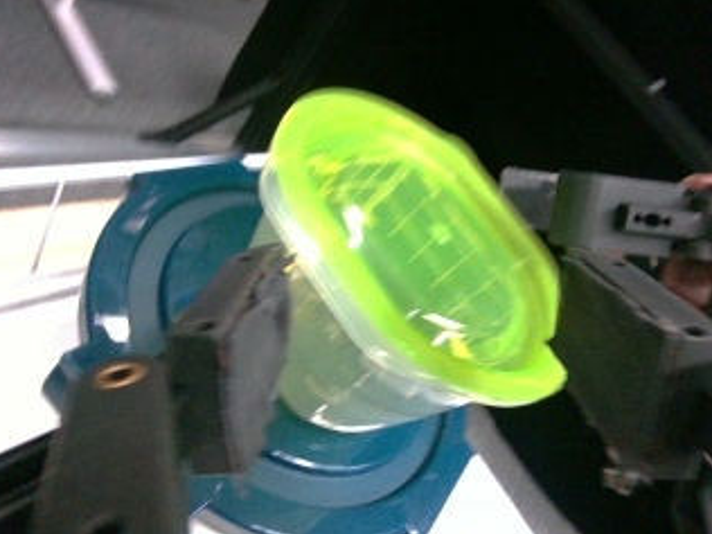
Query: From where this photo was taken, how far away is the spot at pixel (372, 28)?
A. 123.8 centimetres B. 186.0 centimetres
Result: A
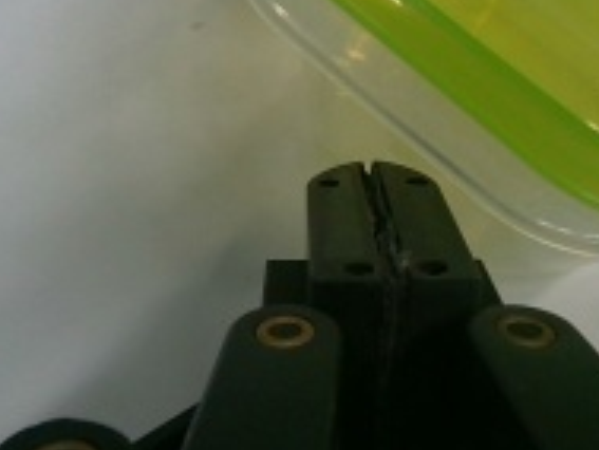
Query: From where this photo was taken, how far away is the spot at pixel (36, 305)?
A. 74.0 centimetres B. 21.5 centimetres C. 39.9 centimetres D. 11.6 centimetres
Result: D
